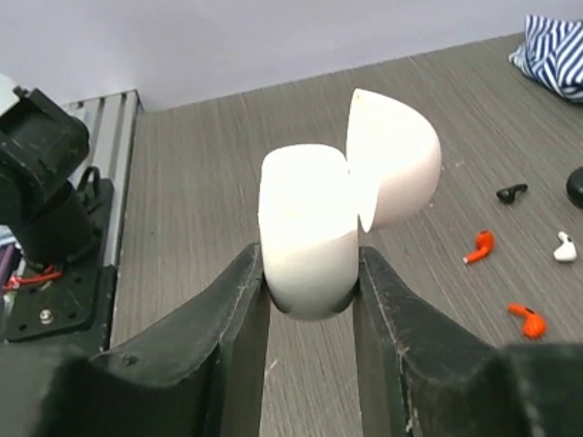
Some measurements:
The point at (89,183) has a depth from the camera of 592 mm.
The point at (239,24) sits 724 mm from the camera.
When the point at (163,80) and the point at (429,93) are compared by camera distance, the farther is the point at (163,80).
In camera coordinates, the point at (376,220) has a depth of 108 mm.
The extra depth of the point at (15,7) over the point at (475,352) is 601 mm.
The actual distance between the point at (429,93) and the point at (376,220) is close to 576 mm.
